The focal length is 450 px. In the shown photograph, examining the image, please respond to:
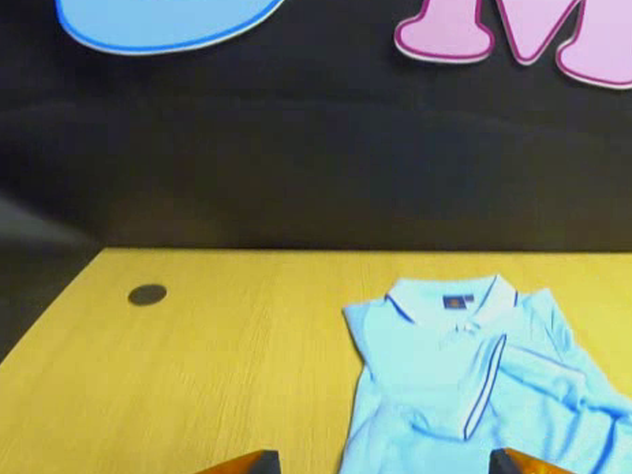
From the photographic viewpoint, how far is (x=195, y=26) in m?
0.42

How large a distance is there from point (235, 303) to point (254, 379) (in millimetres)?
138

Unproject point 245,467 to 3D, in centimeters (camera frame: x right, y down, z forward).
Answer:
(-2.7, 8.3, 12.4)

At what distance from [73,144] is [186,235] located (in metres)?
0.22

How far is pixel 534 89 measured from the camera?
0.47 m

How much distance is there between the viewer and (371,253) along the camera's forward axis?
63.3cm

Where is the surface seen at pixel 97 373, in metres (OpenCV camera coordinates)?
(-0.229, 0.149, 0.391)

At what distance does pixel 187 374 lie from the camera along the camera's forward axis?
398mm

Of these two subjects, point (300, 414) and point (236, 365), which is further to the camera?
point (236, 365)

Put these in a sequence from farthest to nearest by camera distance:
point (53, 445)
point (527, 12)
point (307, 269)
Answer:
point (307, 269) → point (527, 12) → point (53, 445)

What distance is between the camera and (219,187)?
1.843ft

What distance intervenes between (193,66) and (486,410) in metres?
0.50

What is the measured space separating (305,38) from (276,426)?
1.415 feet

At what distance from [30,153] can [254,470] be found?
0.57m

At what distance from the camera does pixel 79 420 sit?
33.1 centimetres

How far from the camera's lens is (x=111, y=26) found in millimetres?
406

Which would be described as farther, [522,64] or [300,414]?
[522,64]

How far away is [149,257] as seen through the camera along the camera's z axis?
622 millimetres

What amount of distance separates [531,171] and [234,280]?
0.42m

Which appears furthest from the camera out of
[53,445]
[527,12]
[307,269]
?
[307,269]

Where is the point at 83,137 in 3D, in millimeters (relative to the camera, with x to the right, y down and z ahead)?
(-304, -145, 499)

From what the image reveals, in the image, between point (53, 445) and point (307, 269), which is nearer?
point (53, 445)

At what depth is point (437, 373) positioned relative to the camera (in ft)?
1.26
